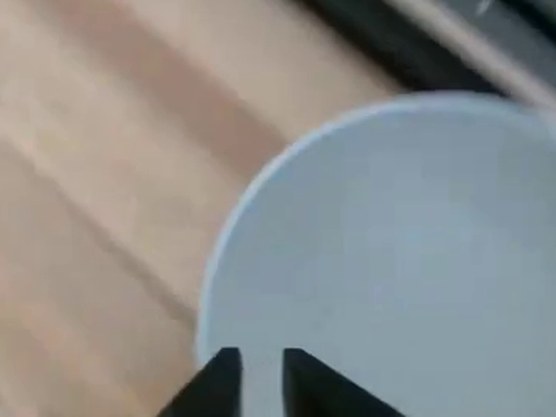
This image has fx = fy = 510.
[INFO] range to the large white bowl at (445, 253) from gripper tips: 10.2 cm
